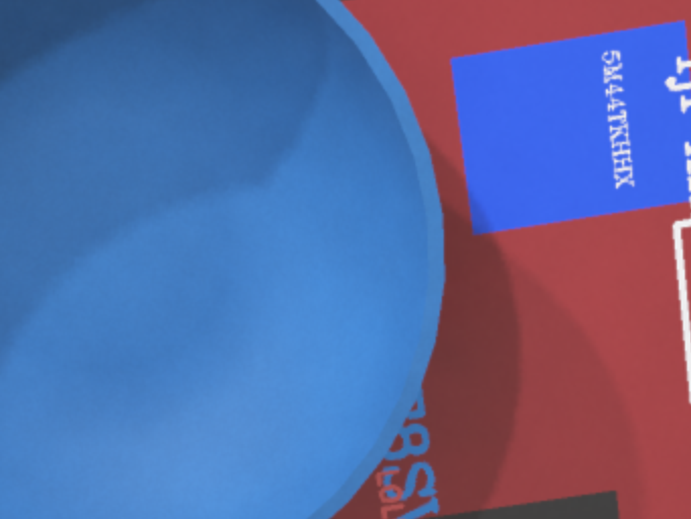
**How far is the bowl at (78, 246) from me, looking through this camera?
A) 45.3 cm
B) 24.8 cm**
B

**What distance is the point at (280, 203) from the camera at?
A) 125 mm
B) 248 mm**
B

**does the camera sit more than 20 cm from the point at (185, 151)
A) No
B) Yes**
B

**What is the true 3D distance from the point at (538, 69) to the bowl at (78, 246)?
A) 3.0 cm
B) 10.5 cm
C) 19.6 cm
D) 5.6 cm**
B

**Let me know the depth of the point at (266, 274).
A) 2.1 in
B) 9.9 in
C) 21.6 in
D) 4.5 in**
B

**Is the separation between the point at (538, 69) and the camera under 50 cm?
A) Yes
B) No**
A

